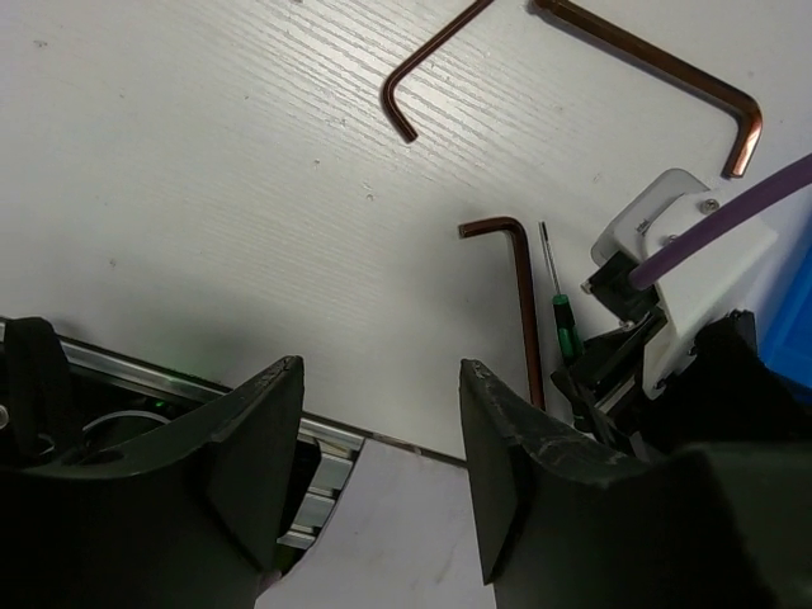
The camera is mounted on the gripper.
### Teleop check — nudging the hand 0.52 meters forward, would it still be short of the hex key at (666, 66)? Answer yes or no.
No

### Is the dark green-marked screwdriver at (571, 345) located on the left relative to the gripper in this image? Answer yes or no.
No

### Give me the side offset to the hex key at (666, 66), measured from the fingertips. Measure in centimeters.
16.5 centimeters right

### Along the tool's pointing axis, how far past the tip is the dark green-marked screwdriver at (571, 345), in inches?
Approximately 4.1 inches

